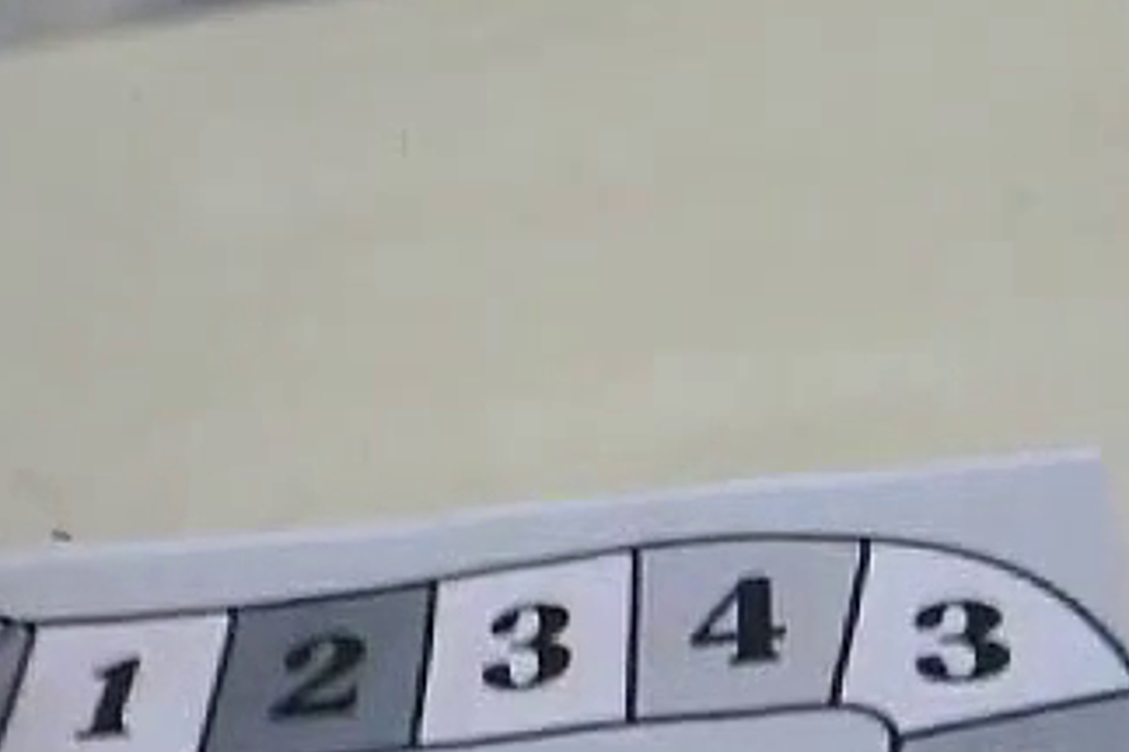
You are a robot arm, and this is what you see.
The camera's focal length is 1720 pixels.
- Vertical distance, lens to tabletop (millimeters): 271
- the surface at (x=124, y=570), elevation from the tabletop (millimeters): 0
